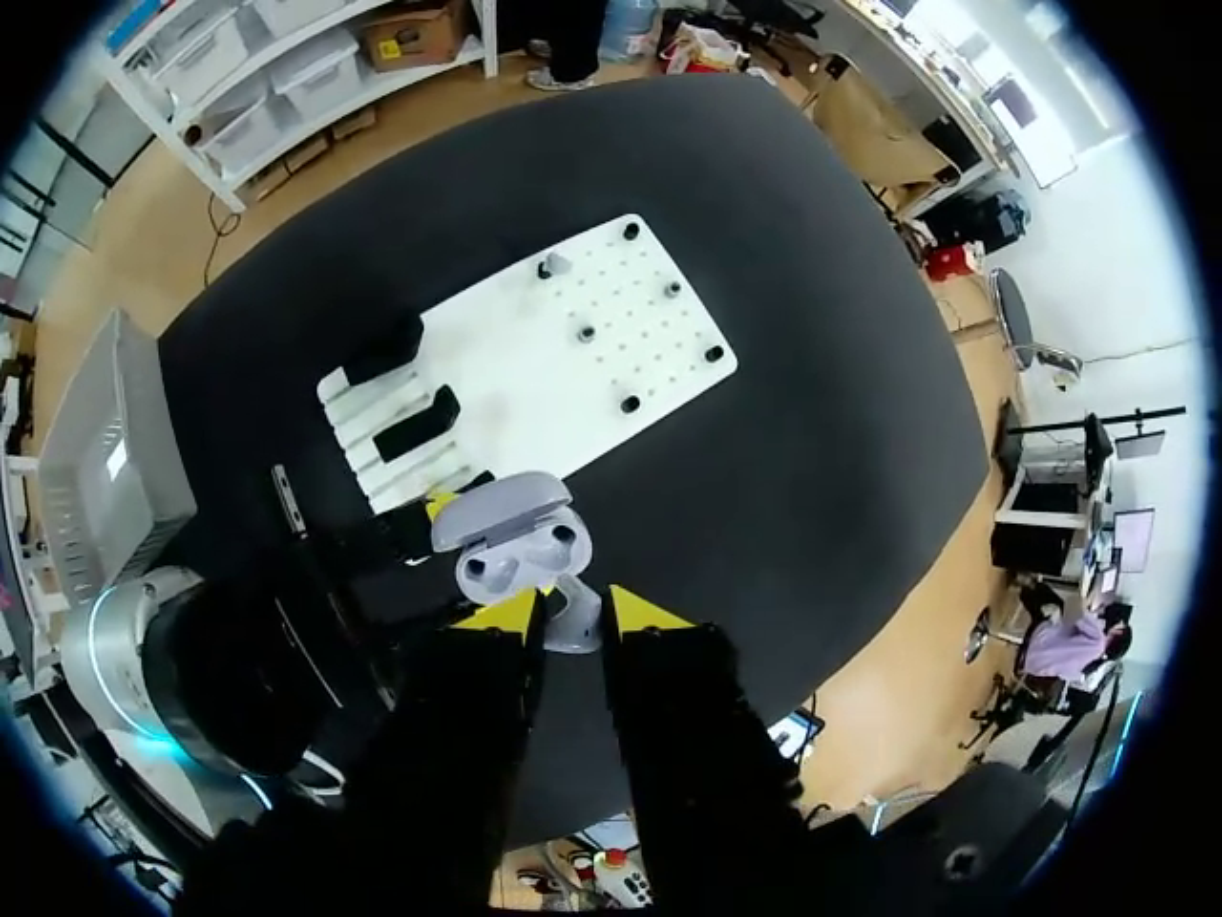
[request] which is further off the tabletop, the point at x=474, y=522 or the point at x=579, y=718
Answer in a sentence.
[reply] Of the point at x=474, y=522 and the point at x=579, y=718, the point at x=474, y=522 is higher.
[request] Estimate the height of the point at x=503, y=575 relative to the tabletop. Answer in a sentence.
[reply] Measured up from the tabletop, the point at x=503, y=575 is at 0.149 metres.
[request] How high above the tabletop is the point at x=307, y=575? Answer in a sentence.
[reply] The point at x=307, y=575 is 0.149 metres above the tabletop.
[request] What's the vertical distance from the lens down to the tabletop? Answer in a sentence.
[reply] The camera is 0.288 metres above the tabletop.
